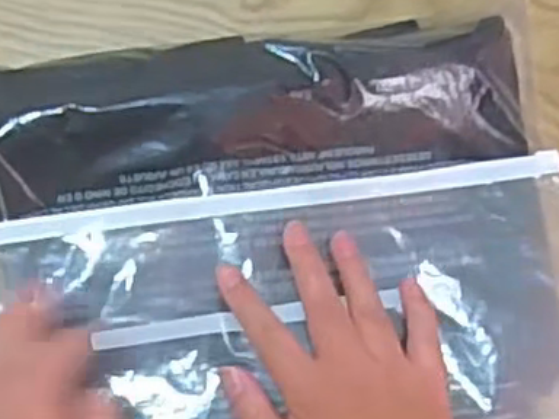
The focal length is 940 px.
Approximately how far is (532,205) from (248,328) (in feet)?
0.545

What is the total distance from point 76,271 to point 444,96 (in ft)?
0.683

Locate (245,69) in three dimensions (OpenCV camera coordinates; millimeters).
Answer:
(-18, -71, 474)

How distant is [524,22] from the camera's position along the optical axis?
0.523 m

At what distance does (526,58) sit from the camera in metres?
0.526

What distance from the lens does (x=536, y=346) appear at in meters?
0.485

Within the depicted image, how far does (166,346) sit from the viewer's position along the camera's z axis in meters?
0.462

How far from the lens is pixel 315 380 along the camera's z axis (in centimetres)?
45.1

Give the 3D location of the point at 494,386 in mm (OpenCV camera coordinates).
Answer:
(106, 88, 481)

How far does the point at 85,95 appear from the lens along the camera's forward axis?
0.459m

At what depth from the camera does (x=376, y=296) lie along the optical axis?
0.476 metres

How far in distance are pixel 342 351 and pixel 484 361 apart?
7.6 cm

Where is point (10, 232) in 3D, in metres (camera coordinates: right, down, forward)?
(-0.132, 0.011, 0.453)

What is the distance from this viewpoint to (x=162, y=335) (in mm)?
460

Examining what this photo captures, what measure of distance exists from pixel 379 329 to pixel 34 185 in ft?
0.604

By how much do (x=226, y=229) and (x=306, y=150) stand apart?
58 millimetres

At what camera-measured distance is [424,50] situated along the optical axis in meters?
0.486
